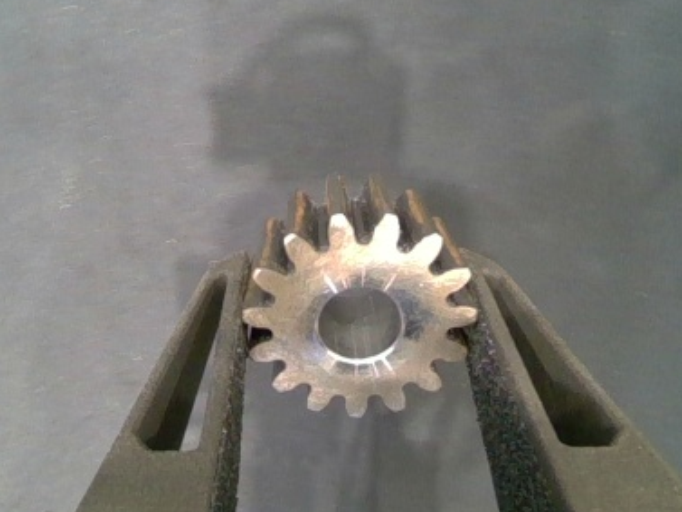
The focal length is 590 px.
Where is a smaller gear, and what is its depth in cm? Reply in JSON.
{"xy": [355, 319], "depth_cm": 10.7}
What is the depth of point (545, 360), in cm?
9.2
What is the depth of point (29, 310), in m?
0.205
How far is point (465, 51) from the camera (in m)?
0.177
